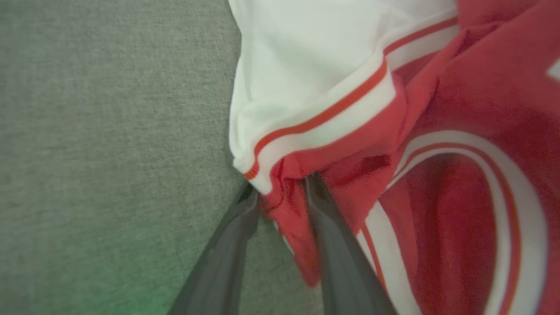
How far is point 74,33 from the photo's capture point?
7.1 centimetres

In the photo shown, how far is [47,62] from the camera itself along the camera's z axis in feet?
0.22

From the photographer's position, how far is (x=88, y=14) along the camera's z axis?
7.4 cm

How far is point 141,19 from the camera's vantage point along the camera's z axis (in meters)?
0.08

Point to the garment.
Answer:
[328, 87]

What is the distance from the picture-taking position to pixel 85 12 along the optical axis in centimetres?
7.4
